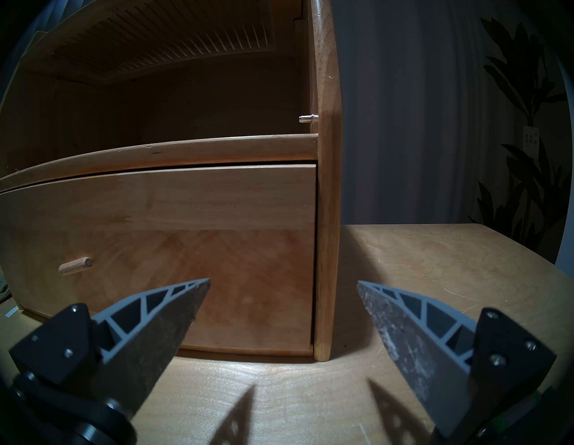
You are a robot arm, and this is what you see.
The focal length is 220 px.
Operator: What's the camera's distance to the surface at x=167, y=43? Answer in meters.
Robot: 0.255 m.
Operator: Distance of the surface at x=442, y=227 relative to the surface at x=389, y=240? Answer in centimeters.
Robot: 17.0 cm.
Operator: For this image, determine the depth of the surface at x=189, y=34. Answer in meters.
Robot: 0.244 m.
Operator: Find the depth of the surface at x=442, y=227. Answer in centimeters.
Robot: 46.0 cm.
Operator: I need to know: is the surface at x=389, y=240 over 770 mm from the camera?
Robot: No.
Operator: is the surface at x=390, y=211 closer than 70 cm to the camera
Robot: No.
